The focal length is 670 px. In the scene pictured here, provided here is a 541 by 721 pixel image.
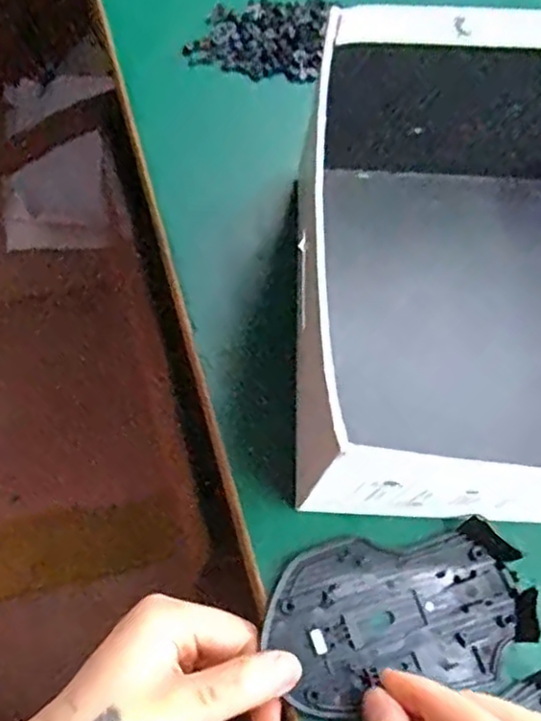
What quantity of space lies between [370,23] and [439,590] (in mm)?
235

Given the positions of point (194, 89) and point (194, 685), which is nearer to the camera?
point (194, 685)

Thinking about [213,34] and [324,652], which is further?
[213,34]

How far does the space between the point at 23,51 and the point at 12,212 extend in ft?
1.061

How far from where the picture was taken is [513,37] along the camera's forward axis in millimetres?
321

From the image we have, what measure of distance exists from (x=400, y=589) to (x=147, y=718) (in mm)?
123

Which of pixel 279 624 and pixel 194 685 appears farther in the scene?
pixel 279 624

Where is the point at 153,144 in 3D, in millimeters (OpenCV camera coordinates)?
(-66, -111, 394)

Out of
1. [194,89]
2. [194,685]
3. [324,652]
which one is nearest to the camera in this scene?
[194,685]

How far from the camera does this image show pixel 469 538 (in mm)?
298

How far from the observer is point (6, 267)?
45.54 inches

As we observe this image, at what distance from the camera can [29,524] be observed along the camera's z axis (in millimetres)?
1024

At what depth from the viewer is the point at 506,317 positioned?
370mm

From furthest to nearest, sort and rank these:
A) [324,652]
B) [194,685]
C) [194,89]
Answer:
1. [194,89]
2. [324,652]
3. [194,685]

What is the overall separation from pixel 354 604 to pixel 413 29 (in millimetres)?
237

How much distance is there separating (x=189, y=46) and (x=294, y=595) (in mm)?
305

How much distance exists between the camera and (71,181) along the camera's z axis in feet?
3.914

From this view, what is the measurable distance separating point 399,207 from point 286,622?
0.220m

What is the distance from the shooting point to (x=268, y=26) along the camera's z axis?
1.395 feet

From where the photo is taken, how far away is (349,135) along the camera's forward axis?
0.358 metres

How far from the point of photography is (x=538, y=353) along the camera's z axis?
1.193ft

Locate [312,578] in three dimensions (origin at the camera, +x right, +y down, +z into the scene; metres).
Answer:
(0.018, 0.097, 0.284)

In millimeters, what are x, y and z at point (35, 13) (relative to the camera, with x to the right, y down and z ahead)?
(-415, -574, 1276)
